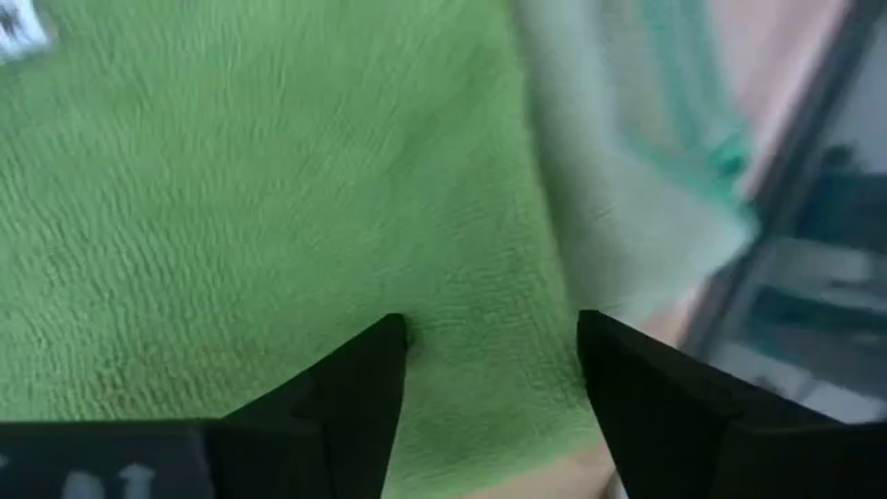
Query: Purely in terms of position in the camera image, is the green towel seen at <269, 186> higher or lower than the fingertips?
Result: The green towel seen at <269, 186> is higher in the camera image.
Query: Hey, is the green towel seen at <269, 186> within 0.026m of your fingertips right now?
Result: no
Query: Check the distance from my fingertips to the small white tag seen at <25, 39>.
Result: It measures 11.7cm.
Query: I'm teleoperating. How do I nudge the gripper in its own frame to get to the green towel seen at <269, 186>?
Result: It's 5.3cm left, 3.4cm up and 1.0cm forward.
